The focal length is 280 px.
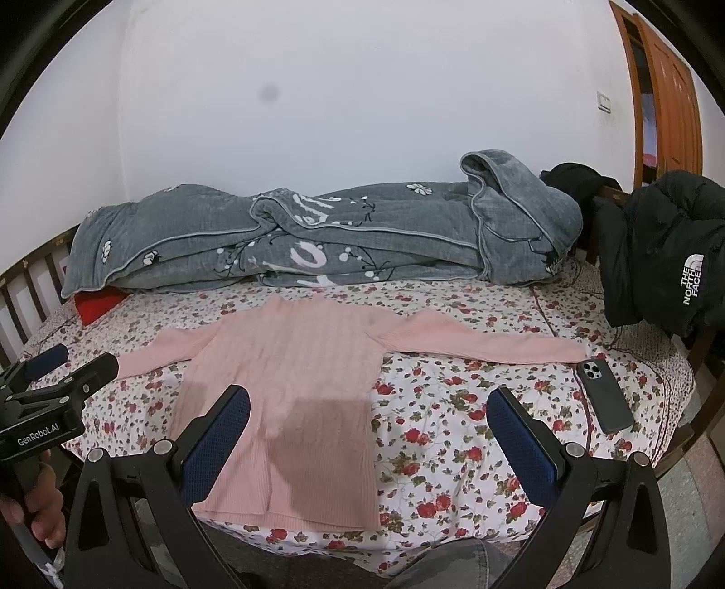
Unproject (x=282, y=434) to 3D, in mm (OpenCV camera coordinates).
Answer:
(-114, 167, 331)

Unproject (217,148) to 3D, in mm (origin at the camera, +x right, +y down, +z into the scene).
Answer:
(-582, -618, 834)

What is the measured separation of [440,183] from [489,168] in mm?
264

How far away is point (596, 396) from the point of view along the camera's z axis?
0.318 m

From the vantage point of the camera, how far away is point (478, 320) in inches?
21.58

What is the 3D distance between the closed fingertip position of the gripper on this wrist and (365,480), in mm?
233

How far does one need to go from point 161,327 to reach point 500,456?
0.769 metres

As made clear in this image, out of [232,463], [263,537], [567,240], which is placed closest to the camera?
[263,537]

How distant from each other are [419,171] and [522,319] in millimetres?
640

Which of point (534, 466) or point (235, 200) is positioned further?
point (235, 200)

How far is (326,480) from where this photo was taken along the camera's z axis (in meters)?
0.289

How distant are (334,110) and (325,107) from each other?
0.119ft

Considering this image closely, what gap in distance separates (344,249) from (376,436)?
492 millimetres

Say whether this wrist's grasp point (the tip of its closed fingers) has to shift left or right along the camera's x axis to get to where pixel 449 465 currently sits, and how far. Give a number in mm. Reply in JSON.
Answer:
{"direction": "right", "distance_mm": 97}

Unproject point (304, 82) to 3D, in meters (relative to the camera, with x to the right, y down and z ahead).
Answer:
(-0.224, -0.795, 0.728)

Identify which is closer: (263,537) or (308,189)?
(263,537)

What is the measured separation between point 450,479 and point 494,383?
6.34 inches

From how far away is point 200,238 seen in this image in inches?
26.47

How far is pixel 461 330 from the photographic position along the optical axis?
19.34 inches

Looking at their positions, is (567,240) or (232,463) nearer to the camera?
(232,463)

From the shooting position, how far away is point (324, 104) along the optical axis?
775 mm

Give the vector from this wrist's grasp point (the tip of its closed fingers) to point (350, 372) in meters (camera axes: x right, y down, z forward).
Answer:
(-0.027, 0.063, 0.295)

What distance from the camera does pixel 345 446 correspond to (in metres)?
0.318

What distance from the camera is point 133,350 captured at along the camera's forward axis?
496 millimetres

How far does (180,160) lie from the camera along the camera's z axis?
2.770 feet

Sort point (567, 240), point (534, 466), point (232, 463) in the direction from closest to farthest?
point (534, 466) → point (232, 463) → point (567, 240)

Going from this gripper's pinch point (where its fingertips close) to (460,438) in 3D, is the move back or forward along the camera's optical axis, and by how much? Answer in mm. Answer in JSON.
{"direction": "forward", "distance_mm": 180}
